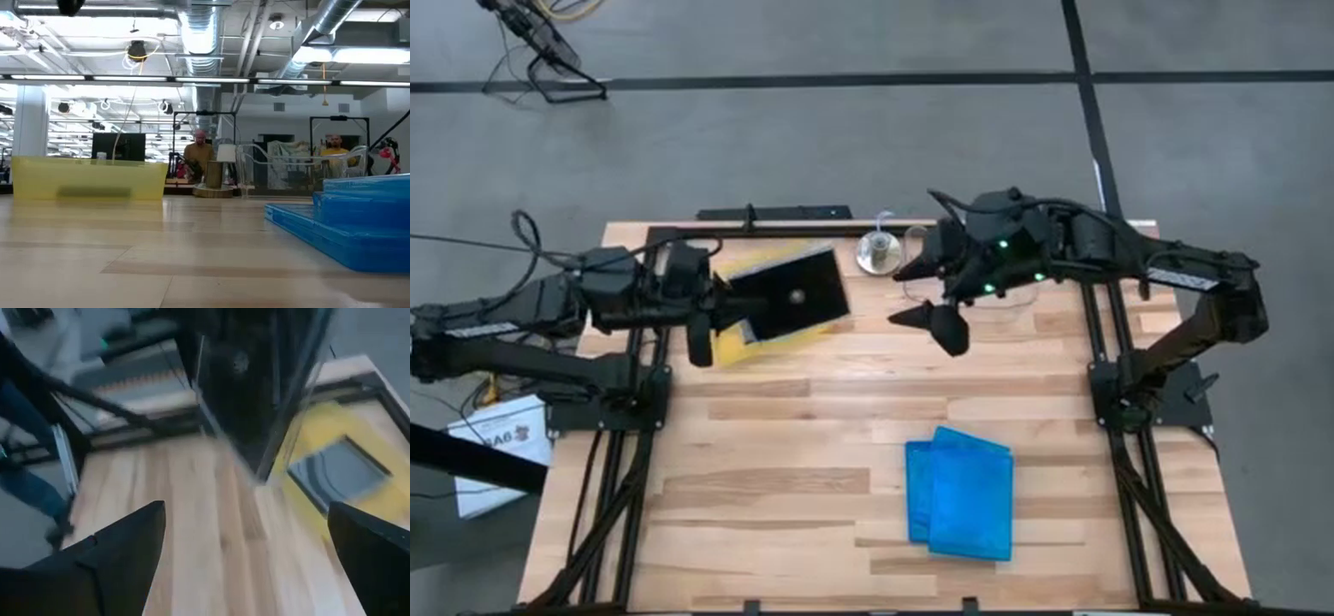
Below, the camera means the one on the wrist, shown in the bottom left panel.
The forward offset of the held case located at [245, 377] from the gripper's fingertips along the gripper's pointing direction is 4.4in.
